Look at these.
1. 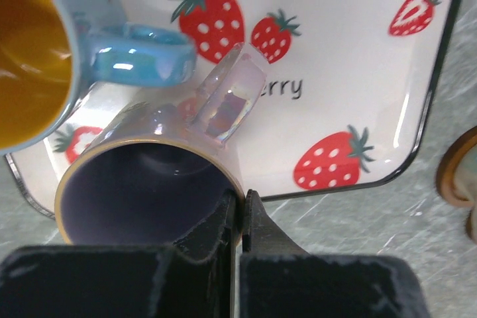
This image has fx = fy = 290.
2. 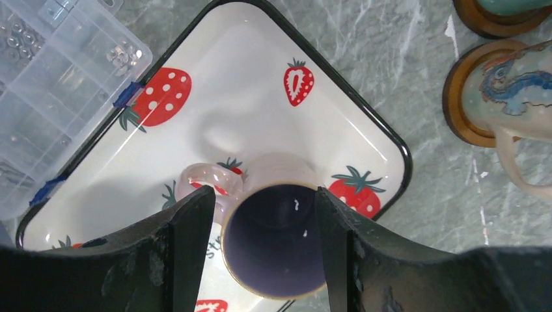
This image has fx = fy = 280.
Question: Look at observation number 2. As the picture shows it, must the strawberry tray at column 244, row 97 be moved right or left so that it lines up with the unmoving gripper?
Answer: Right

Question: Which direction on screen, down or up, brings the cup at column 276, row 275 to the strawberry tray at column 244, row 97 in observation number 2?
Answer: Up

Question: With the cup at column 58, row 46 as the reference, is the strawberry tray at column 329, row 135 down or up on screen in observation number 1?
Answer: Down

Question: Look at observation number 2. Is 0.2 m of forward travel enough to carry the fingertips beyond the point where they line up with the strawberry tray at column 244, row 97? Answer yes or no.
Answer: Yes

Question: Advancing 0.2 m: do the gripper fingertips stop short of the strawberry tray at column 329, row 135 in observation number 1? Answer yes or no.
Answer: No

